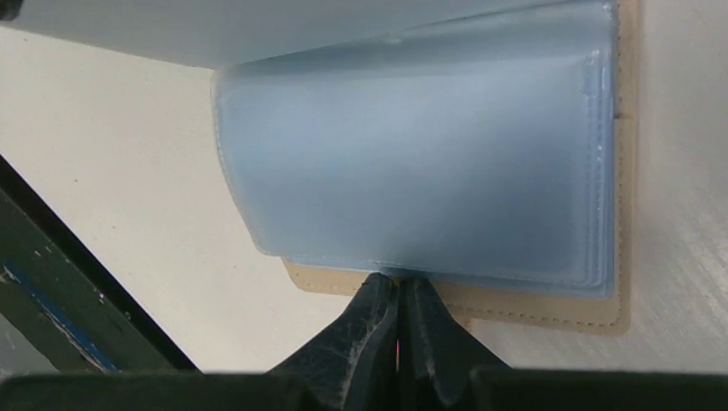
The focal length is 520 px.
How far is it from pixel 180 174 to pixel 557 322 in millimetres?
134

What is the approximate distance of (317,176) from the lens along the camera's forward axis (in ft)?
0.474

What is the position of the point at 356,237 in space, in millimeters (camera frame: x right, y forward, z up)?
(-2, 148, -9)

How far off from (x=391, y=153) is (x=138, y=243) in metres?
0.144

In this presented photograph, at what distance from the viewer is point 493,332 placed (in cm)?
14.8

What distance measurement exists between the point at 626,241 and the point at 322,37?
0.087m

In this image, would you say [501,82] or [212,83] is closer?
[501,82]

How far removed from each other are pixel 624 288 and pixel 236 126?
0.369 ft

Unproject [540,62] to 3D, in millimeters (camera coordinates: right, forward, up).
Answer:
(35, 102, 29)

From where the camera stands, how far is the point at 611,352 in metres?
0.130

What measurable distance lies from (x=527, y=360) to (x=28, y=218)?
0.822 feet

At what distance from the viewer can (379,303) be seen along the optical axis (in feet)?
0.372

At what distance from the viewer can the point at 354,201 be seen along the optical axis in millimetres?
142

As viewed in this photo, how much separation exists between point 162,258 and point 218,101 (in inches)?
3.78

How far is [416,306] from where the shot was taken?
0.110 metres

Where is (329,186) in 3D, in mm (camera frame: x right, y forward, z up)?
(-9, 144, 5)

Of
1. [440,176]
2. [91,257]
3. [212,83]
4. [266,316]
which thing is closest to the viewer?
[440,176]

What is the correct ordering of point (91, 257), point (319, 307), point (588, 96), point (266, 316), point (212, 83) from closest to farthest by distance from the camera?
point (588, 96) → point (212, 83) → point (319, 307) → point (266, 316) → point (91, 257)

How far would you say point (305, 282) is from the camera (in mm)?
181

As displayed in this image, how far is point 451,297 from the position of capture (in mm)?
146

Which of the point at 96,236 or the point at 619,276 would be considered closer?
the point at 619,276

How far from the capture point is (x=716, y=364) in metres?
0.116

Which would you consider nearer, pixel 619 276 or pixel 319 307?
pixel 619 276
